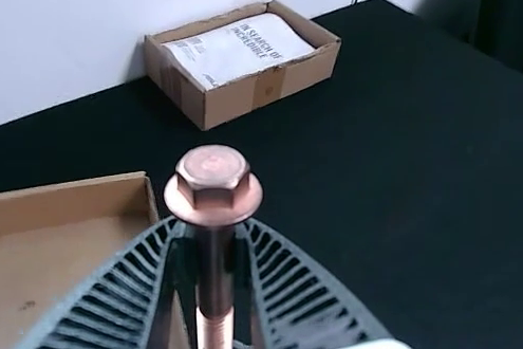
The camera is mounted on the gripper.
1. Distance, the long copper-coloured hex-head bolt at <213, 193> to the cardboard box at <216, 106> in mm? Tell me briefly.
The distance is about 349 millimetres.
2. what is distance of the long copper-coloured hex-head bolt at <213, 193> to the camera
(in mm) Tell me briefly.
It's roughly 108 millimetres from the lens.
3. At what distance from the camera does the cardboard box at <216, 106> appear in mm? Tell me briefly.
It's 454 millimetres away.
